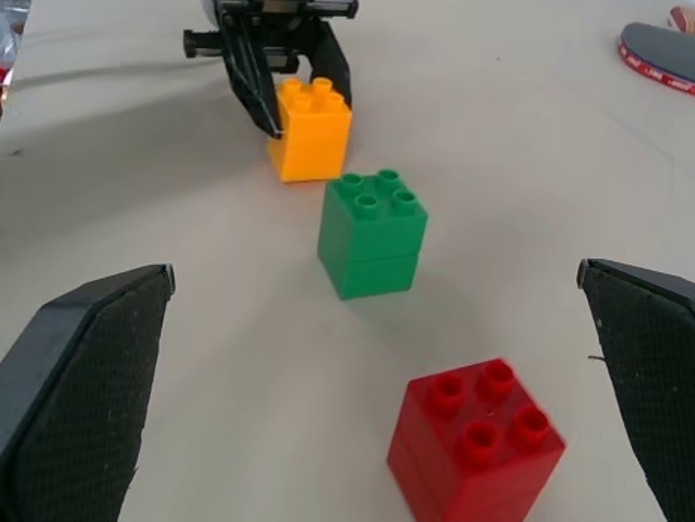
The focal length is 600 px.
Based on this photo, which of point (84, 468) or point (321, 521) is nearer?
point (84, 468)

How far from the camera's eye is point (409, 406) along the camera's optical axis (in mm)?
161

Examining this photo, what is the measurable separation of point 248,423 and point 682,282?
13.8cm

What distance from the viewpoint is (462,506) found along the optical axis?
0.481 ft

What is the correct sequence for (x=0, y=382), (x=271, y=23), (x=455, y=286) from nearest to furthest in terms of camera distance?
(x=0, y=382) < (x=455, y=286) < (x=271, y=23)

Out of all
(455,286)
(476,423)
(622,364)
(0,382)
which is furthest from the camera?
(455,286)

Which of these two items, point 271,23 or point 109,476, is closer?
point 109,476

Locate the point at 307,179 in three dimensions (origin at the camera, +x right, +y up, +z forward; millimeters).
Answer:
(-20, 41, 298)

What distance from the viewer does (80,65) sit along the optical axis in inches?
14.67

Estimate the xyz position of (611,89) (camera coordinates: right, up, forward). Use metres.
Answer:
(0.213, 0.138, 0.469)

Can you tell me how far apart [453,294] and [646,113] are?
288 mm

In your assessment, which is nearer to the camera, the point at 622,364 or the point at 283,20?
the point at 622,364

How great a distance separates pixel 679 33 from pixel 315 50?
44.5cm

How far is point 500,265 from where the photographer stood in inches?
10.48

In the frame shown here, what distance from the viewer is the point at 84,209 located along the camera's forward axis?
10.35 inches

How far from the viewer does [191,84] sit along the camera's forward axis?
14.54 inches

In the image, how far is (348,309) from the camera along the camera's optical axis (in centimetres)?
23.4

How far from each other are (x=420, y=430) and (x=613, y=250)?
6.92 inches

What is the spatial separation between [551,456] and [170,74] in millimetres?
329

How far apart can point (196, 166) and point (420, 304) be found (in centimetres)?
13.6

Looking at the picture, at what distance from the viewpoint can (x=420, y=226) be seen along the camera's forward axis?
22.4 cm

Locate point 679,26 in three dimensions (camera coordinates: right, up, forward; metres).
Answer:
(0.360, 0.254, 0.625)

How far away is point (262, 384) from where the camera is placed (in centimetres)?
20.0
